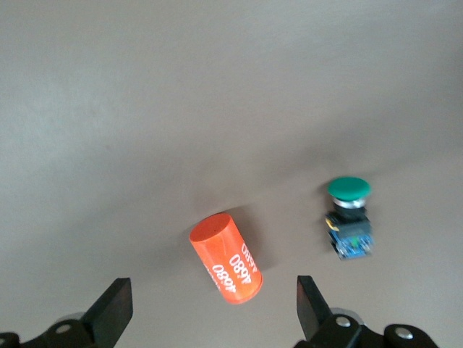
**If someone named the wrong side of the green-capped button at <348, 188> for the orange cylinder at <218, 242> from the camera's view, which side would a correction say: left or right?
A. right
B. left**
B

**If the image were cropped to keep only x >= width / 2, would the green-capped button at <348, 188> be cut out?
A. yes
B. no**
B

